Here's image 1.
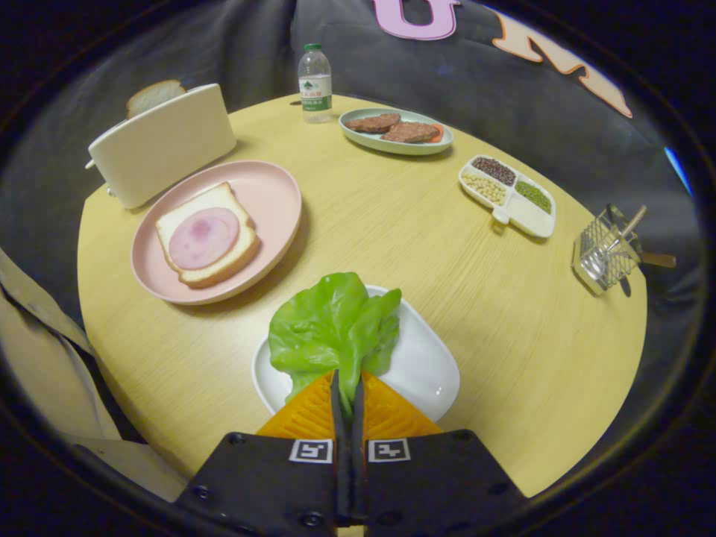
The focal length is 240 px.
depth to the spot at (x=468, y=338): 197mm
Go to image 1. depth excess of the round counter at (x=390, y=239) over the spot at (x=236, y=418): 112mm
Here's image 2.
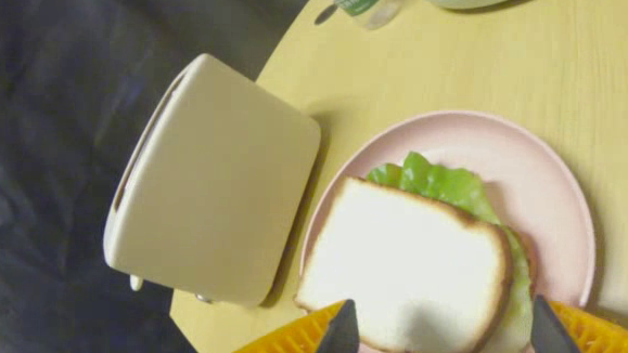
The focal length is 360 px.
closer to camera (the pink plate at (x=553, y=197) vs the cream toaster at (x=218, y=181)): the pink plate
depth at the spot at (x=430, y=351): 158mm
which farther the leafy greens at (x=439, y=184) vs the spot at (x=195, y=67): the spot at (x=195, y=67)
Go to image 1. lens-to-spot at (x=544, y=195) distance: 298mm
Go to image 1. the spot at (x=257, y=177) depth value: 271mm
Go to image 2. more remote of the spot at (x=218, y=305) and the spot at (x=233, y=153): the spot at (x=218, y=305)
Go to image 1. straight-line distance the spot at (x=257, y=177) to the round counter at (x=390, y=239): 187mm
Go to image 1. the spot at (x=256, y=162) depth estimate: 262mm
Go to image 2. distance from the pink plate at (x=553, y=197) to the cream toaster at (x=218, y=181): 259mm
